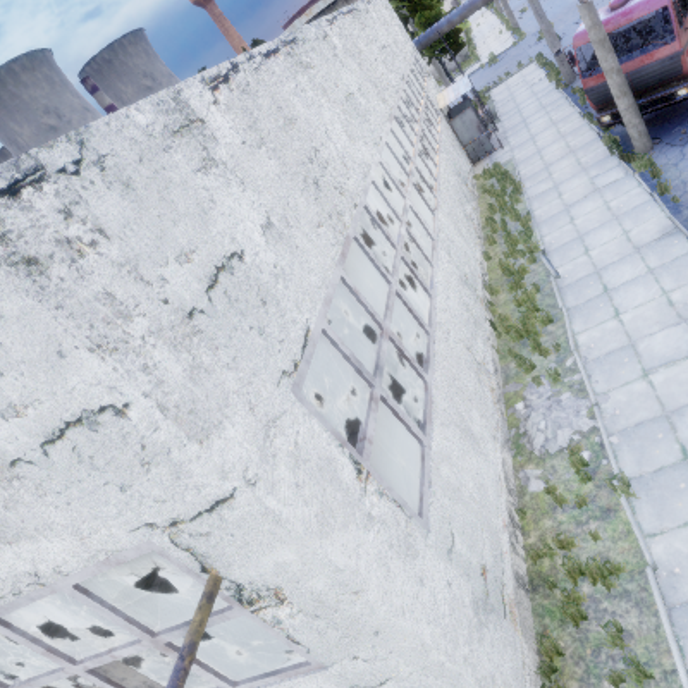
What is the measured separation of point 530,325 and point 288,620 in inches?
342

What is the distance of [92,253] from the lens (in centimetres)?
421

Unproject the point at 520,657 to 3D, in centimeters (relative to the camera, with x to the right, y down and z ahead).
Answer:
(224, 393, 689)

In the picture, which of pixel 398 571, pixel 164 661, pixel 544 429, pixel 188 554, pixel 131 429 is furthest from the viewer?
pixel 544 429

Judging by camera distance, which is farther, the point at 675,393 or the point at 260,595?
the point at 675,393

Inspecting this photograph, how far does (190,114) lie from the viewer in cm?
614

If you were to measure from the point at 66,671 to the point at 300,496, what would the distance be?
161 inches

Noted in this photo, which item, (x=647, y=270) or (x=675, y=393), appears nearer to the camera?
(x=675, y=393)

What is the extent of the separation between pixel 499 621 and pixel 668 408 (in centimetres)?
450

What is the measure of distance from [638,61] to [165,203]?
14.6 m

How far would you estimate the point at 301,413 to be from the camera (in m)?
5.42

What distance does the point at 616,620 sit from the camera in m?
6.68

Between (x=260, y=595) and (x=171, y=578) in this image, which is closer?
(x=260, y=595)

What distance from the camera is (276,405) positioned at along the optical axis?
16.9 feet

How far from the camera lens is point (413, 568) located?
582 cm

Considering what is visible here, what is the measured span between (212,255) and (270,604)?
3320mm

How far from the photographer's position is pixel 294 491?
4861mm

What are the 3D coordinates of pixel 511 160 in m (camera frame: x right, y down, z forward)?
(6.90, -7.52, 21.51)

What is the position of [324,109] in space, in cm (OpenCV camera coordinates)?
(-33, -432, 1001)

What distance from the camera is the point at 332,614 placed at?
5.36 meters

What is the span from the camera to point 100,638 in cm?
708

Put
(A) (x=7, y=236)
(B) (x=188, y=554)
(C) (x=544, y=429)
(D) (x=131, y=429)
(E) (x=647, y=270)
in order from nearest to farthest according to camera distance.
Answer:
(A) (x=7, y=236) < (D) (x=131, y=429) < (B) (x=188, y=554) < (C) (x=544, y=429) < (E) (x=647, y=270)

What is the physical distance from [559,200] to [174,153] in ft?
45.7
